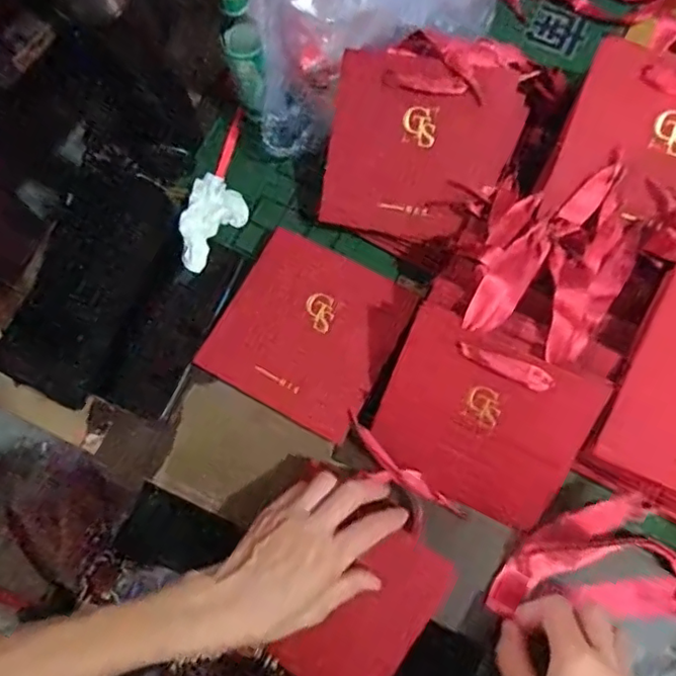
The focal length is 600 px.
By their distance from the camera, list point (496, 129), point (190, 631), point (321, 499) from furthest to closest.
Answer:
point (496, 129) → point (321, 499) → point (190, 631)

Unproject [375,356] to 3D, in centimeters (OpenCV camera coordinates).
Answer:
(3.1, 1.5, 48.9)

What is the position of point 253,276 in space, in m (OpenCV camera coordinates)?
(-0.072, -0.052, 0.509)

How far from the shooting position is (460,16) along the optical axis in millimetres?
486

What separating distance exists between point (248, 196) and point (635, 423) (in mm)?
379

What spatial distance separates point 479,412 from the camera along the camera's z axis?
43.4cm

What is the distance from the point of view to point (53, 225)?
545mm

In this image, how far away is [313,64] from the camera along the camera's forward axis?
548 mm

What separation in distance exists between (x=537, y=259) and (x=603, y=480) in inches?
6.61

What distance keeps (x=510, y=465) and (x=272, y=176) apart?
1.106 ft

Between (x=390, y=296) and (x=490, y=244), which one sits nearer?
(x=490, y=244)

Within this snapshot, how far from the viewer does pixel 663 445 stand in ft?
1.307

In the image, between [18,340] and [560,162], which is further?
[18,340]

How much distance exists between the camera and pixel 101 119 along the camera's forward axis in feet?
1.734

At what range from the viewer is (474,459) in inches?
17.47

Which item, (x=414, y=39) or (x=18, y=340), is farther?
(x=18, y=340)

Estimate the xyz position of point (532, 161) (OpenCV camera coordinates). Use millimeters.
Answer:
(163, -148, 503)

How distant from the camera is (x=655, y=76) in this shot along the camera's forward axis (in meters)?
0.436

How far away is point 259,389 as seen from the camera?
487 millimetres

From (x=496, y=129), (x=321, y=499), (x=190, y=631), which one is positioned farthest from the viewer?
(x=496, y=129)

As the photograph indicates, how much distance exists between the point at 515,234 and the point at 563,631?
0.883 ft

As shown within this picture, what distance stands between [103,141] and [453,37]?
0.313 m

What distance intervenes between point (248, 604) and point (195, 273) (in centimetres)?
27.4
